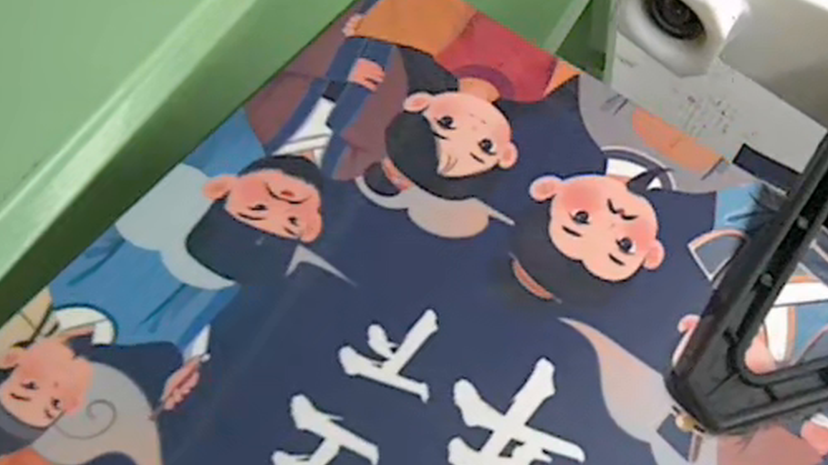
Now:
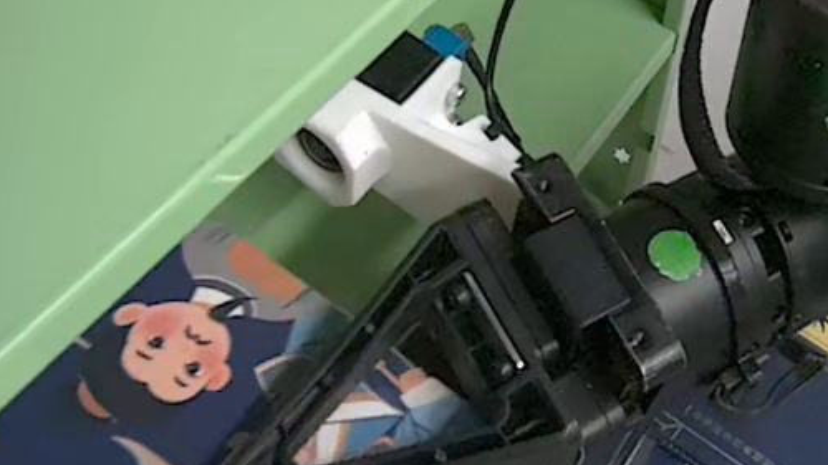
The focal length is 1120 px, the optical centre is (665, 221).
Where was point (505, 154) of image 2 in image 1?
moved
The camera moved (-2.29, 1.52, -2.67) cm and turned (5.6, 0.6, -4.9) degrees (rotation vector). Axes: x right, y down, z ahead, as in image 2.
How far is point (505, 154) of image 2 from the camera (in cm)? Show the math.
In image 1: it moved, so can't triangulate
Estimated depth ≈ 33.6 cm
